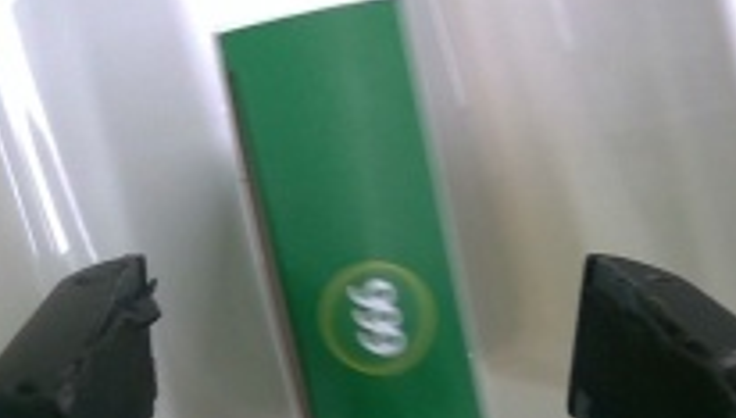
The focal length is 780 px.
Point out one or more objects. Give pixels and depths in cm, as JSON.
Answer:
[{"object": "green cardboard box", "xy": [366, 326], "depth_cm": 11.4}]

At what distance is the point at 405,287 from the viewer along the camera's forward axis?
115 mm

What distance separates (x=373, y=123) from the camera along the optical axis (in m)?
0.116

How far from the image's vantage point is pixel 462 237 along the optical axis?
26.1 centimetres

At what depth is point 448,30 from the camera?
260 millimetres

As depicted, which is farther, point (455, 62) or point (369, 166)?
point (455, 62)

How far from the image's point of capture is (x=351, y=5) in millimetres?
117

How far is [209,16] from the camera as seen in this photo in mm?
250

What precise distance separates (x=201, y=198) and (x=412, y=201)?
0.147 m

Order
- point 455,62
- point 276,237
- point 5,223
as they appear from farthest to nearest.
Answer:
1. point 455,62
2. point 5,223
3. point 276,237

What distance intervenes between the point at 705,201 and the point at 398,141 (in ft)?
0.587

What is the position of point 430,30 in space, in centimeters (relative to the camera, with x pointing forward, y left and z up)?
(26.1, -2.0, 5.8)

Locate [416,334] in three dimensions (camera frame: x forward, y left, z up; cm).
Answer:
(11.4, -0.7, -1.9)

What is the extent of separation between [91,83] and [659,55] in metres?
0.181

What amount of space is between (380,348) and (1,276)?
17.0 cm

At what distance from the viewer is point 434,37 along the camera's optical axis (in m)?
0.261

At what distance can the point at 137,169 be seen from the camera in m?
0.246

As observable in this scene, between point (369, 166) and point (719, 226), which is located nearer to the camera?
point (369, 166)
